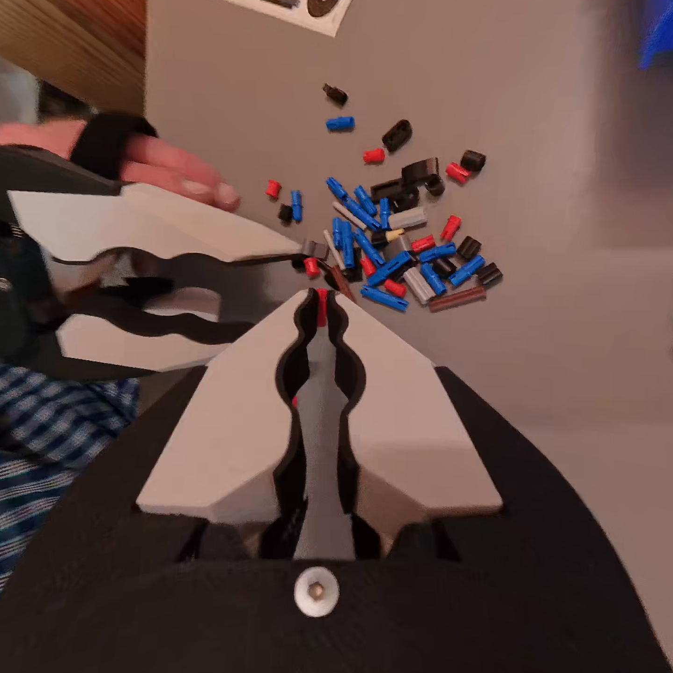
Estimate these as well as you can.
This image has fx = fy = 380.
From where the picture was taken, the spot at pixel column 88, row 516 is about 6.0 centimetres away.
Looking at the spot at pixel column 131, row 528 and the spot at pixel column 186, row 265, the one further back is the spot at pixel column 186, row 265.
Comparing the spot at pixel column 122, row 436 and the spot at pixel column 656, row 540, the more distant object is the spot at pixel column 656, row 540.
